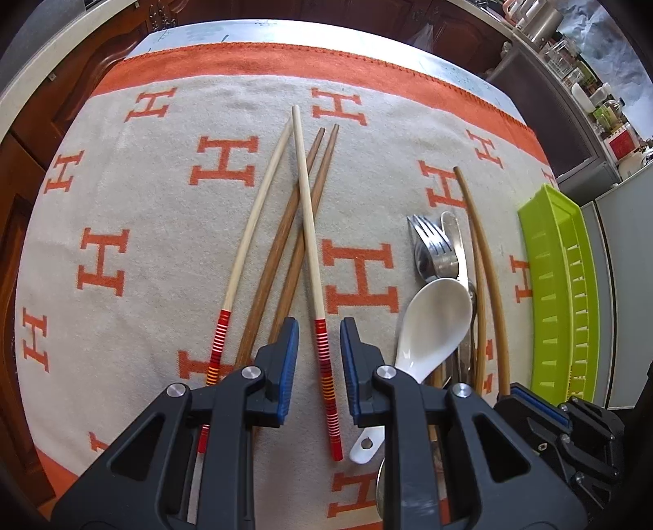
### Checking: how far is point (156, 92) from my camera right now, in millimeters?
~164 mm

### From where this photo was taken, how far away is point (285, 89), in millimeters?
~186 mm

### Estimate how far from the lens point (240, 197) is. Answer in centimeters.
~15.1 cm

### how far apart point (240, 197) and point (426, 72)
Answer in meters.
~0.311 m

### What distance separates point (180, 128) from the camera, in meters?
~0.157 m

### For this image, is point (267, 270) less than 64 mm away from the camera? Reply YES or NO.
NO

